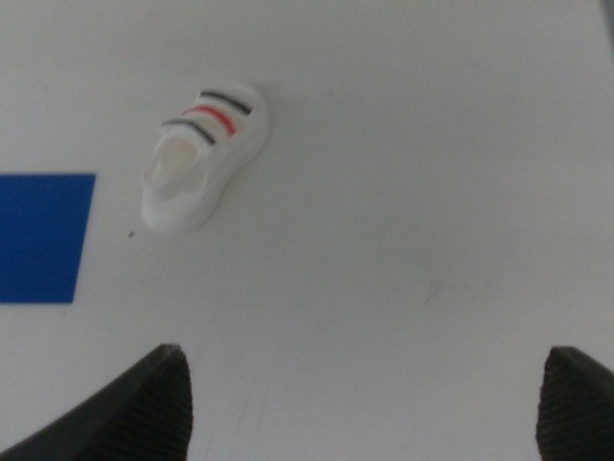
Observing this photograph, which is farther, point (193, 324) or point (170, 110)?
point (170, 110)

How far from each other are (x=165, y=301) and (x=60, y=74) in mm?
231

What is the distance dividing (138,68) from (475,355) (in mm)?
353

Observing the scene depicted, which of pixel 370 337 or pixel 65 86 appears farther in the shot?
pixel 65 86

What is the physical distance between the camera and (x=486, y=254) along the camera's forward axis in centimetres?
40.0

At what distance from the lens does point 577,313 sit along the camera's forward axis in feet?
1.25

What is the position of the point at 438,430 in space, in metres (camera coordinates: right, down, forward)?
(0.082, 0.125, 0.359)

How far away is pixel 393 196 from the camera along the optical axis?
423mm

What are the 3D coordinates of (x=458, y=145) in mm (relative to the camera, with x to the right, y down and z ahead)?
(116, -65, 438)

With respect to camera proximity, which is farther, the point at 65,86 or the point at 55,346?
the point at 65,86

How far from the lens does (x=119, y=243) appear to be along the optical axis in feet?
1.39

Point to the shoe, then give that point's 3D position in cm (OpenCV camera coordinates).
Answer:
(204, 173), at (-7.4, -4.1, 42.2)

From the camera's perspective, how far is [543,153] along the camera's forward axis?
0.43 m

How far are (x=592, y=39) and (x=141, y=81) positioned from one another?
377mm

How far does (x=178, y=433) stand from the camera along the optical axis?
4.29 inches

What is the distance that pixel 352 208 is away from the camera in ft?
1.38

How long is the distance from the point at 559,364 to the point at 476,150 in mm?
347

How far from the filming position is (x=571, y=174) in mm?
421
